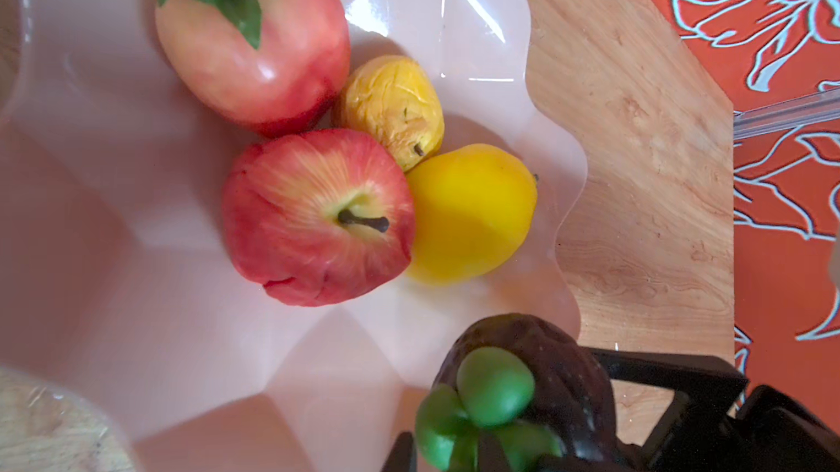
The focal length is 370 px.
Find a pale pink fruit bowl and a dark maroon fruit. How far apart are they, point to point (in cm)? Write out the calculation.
Pale pink fruit bowl: pixel (78, 264), depth ≈ 10.5 cm
Dark maroon fruit: pixel (564, 372), depth ≈ 11.0 cm
Offset across the image ≈ 14.3 cm
Depth offset = 11.0 − 10.5 = 0.5 cm
Distance = √(offset across the image² + depth offset²) = √(14.3² + 0.5²) = 14.3 cm
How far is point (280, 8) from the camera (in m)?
0.112
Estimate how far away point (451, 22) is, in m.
0.197
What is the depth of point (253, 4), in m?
0.106
